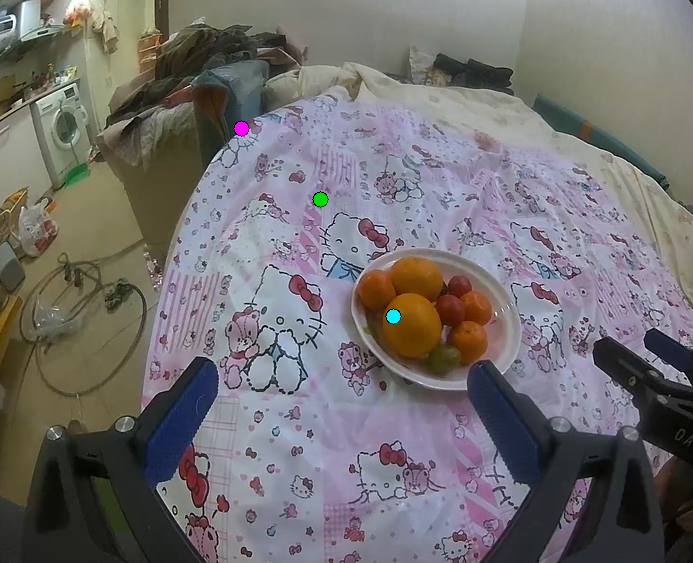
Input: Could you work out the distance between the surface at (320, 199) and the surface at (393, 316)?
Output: approx. 9.8 inches
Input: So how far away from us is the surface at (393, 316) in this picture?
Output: approx. 10.7 inches
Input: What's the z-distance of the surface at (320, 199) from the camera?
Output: approx. 17.5 inches
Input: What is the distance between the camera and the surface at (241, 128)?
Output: approx. 16.9 inches
